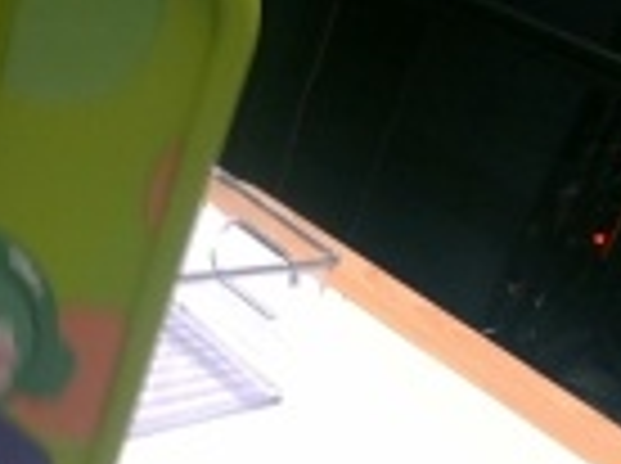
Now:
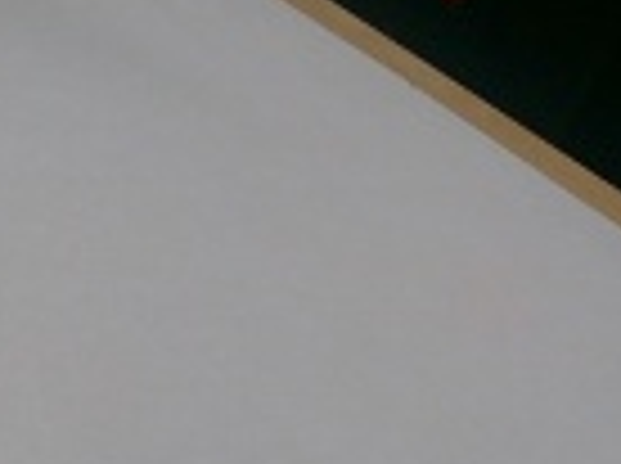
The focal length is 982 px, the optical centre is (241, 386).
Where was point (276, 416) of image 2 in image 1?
out of view
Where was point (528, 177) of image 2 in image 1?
out of view
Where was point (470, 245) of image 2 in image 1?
out of view
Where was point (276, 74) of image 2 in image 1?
out of view
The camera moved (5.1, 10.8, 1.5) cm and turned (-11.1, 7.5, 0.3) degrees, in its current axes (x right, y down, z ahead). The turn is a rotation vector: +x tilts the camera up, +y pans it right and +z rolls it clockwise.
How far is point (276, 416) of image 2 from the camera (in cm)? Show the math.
In image 1: out of view, so can't triangulate
Depth by eye ≈ 25.0 cm
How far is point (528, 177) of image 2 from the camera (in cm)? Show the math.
In image 1: out of view, so can't triangulate
Depth by eye ≈ 43.0 cm
